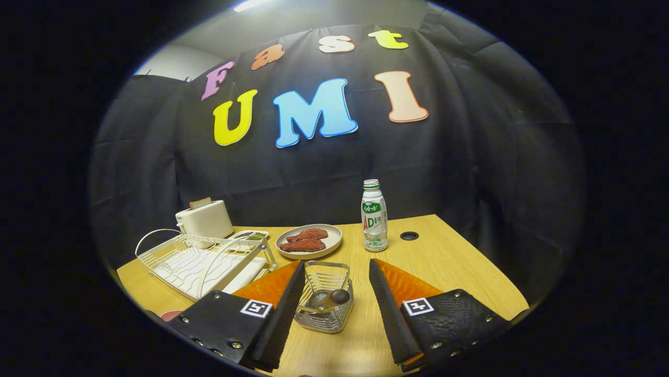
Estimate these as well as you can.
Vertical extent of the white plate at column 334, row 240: 0.033 m.
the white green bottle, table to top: 0.191 m.
